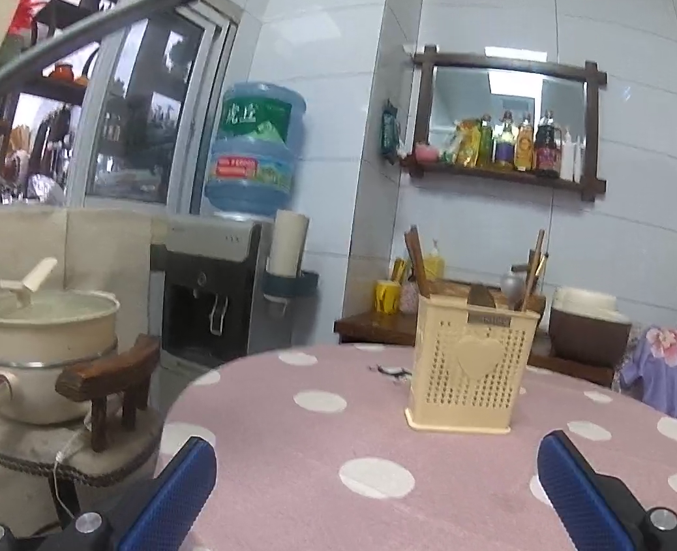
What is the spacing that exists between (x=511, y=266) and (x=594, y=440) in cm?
104.7

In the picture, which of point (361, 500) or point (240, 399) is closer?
point (361, 500)

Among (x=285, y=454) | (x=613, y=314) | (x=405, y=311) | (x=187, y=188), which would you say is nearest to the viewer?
(x=285, y=454)

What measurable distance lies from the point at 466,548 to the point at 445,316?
0.842 feet

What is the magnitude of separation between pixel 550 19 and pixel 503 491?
178.6 centimetres

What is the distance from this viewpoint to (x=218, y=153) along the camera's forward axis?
3.605 ft

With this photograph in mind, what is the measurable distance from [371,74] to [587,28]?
1010 mm

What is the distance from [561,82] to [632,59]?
0.373 meters

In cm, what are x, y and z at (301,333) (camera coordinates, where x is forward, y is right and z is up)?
(127.8, -12.0, -18.6)

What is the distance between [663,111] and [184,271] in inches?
72.34

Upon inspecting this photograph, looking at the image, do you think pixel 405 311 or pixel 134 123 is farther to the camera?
pixel 405 311

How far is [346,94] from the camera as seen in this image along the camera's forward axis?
1.209 m

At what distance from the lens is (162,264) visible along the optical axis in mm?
1130

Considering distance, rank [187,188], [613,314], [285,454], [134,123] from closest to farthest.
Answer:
1. [285,454]
2. [613,314]
3. [134,123]
4. [187,188]

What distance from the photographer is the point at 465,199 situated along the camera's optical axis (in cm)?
145.6

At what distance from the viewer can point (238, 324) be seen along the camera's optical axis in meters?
1.044

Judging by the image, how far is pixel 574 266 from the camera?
4.230 ft

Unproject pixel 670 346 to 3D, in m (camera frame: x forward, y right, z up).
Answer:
(0.767, 0.861, -0.160)

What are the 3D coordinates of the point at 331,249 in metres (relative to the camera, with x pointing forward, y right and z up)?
(1.232, -0.021, 0.081)

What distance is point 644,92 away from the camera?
1.134 meters

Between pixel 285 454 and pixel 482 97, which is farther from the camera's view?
pixel 482 97

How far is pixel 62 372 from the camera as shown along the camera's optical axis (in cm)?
43.2

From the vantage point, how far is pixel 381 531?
0.251m
